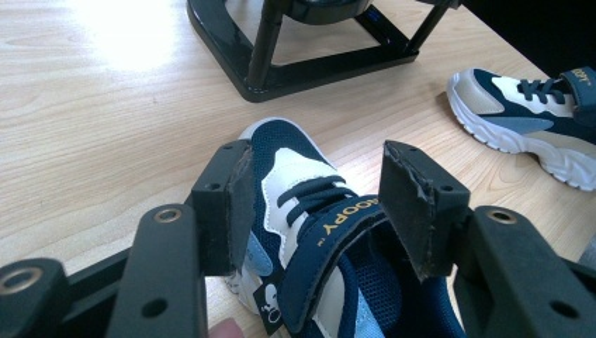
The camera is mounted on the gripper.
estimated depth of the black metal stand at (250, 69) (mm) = 260
